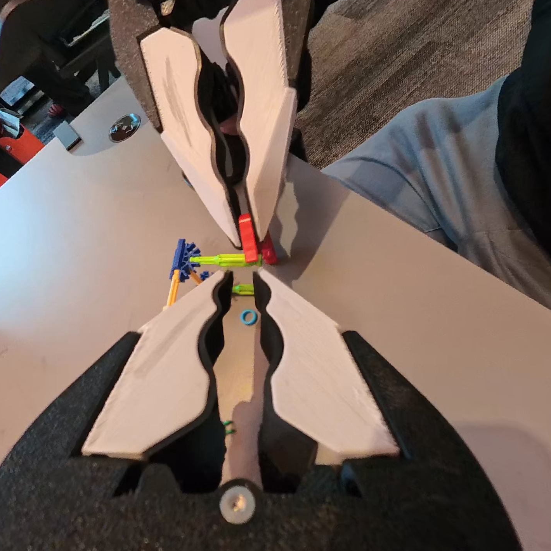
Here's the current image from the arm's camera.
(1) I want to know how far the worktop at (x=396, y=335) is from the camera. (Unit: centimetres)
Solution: Depth: 16.0 centimetres.
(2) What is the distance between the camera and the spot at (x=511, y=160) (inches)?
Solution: 12.1 inches.
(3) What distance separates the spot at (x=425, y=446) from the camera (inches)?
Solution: Depth: 2.5 inches.
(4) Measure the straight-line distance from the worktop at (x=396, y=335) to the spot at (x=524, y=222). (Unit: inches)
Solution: Somewhere around 8.7 inches.
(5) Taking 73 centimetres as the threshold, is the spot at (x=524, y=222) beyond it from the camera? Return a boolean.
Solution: False
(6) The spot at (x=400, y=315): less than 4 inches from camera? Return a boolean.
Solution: False
